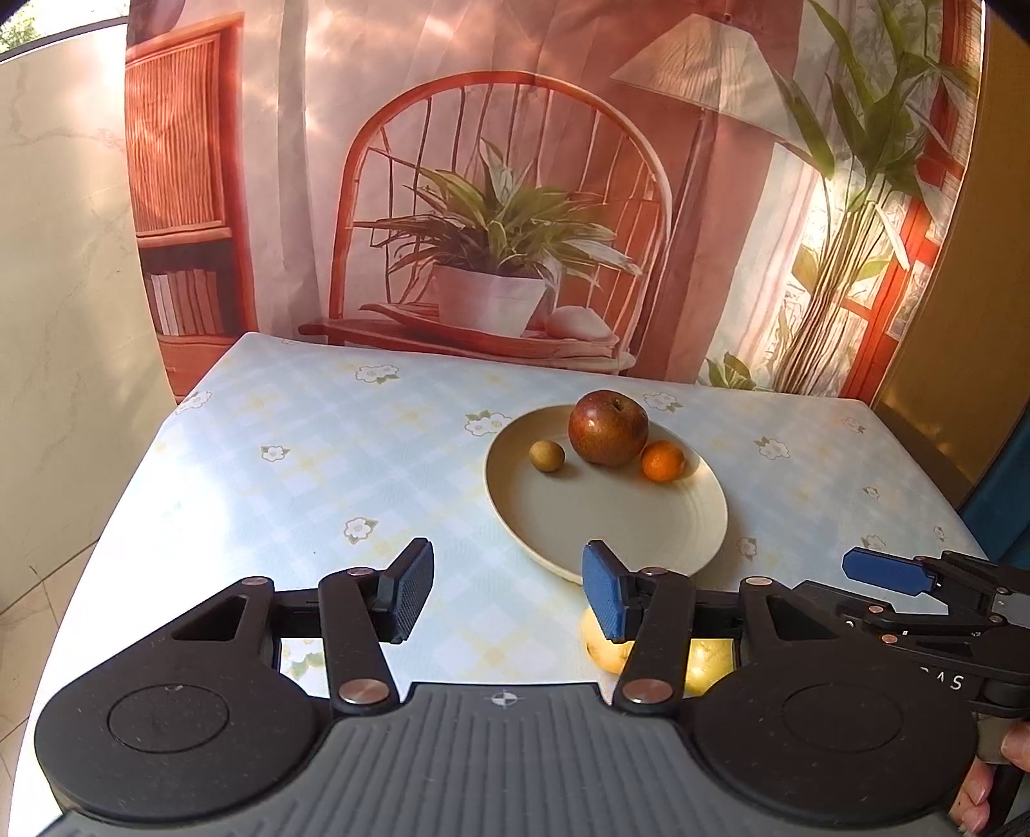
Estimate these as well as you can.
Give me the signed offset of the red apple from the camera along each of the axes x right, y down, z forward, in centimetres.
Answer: (7.9, -1.2, 37.6)
